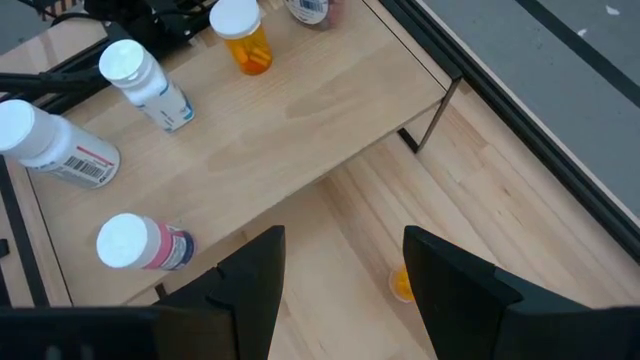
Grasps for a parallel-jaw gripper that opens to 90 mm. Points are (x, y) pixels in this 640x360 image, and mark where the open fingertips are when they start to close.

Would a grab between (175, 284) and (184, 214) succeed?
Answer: No

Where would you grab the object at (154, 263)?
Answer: [[134, 284], [157, 207]]

